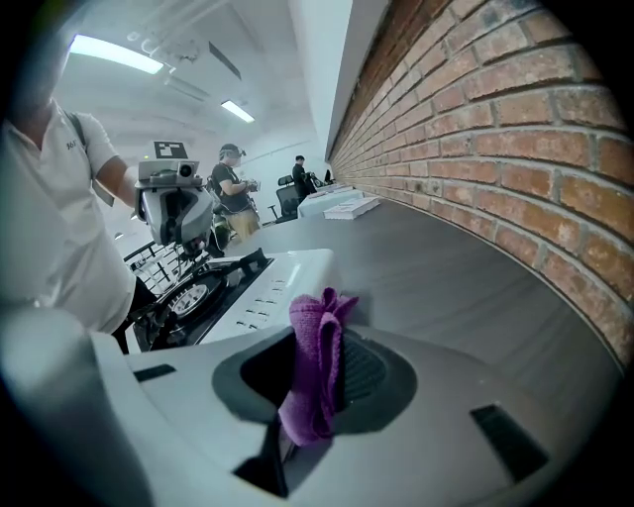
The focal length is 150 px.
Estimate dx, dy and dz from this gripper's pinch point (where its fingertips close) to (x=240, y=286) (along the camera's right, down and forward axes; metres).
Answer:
(-0.093, -0.006, 0.077)

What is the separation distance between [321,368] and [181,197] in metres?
0.256

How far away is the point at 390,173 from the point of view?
0.650m

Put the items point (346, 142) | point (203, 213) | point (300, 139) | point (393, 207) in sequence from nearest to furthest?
point (203, 213), point (393, 207), point (346, 142), point (300, 139)

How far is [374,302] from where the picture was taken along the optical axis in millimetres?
208

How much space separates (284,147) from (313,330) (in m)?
4.736

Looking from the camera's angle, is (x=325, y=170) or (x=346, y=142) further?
(x=325, y=170)

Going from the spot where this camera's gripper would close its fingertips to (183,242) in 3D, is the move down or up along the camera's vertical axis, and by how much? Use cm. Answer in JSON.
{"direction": "up", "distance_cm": 6.3}

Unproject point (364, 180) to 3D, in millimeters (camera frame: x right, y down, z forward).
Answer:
(412, -596, 1158)

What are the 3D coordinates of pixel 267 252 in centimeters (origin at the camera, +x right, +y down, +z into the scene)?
(-16.9, 0.3, 51.9)

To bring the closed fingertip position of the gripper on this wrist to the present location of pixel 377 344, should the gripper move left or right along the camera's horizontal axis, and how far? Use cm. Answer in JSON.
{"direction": "right", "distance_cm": 4.1}

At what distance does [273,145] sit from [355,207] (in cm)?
436.3

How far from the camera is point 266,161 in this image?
12.442 ft

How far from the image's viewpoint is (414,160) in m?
0.431

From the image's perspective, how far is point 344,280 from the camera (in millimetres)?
274

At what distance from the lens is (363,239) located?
0.408 metres

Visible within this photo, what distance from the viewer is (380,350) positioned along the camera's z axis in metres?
0.064

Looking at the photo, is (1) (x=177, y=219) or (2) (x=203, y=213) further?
(2) (x=203, y=213)

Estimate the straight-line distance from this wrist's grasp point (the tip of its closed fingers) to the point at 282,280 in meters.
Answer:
0.073

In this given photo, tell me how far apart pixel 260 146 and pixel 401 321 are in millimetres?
4987

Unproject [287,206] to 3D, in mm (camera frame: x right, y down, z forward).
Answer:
(-608, -989, 3187)

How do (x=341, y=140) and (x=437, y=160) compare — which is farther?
(x=341, y=140)

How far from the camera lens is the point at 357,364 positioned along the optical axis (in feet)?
0.236

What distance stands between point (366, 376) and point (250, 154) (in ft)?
16.521

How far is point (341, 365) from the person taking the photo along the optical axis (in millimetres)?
84

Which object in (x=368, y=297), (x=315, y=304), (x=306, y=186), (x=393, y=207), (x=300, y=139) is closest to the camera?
(x=315, y=304)

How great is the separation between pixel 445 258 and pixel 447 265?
0.023 metres
